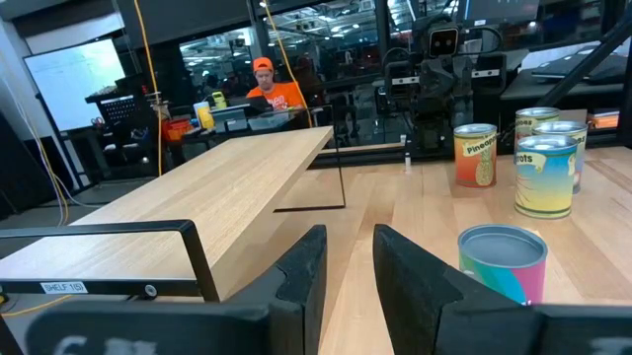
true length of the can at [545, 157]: 0.112 metres
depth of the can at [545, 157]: 0.404 metres
